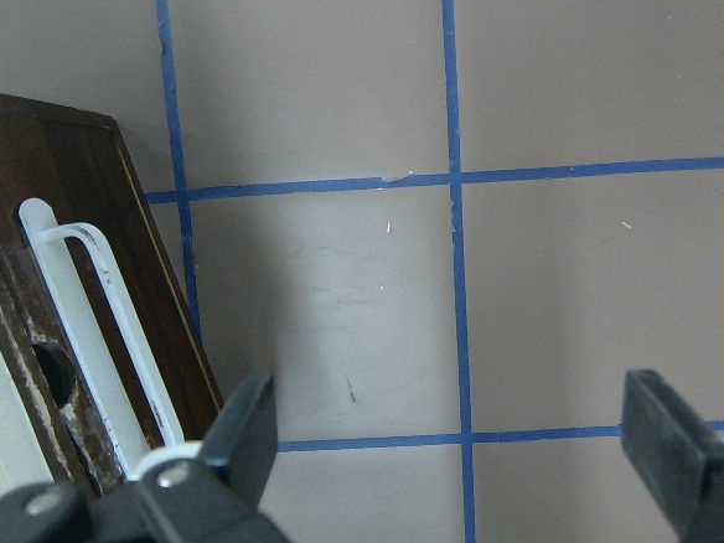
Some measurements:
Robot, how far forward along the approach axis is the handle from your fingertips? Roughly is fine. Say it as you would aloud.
eighteen centimetres
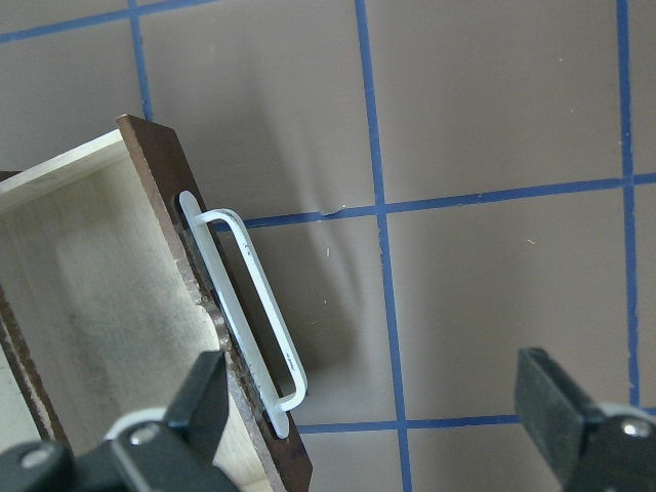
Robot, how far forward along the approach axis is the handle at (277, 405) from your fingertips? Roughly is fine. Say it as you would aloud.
eighteen centimetres
